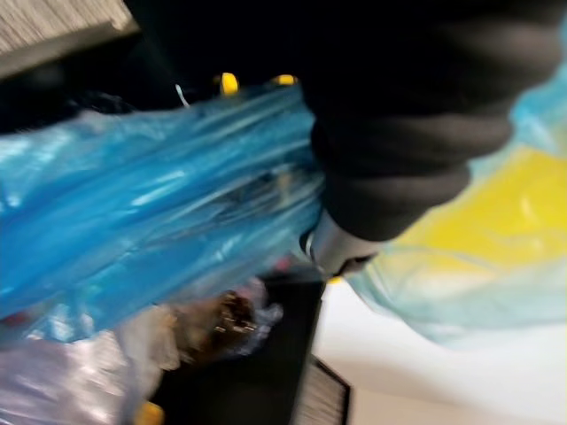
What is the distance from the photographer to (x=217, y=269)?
0.345ft

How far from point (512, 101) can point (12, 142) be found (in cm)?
13.9

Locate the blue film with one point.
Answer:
[159,212]

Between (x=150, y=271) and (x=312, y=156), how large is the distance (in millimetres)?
75

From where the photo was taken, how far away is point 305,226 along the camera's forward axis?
4.04 inches

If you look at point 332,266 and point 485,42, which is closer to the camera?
point 485,42

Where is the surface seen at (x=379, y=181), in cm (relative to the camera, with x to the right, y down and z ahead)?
(2.5, -1.1, 7.6)

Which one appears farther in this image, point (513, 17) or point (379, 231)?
point (379, 231)

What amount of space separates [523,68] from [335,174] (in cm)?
5.7

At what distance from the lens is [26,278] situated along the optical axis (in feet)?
0.291

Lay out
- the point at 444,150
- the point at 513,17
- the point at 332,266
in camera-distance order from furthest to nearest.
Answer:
the point at 332,266 → the point at 444,150 → the point at 513,17

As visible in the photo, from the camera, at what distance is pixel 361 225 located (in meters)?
0.087

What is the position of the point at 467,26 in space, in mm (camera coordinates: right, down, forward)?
(42, -47, 64)

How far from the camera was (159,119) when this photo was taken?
84mm

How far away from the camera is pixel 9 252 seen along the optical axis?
0.078 meters

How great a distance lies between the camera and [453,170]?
8.2 cm

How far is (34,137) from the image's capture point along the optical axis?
0.256 ft
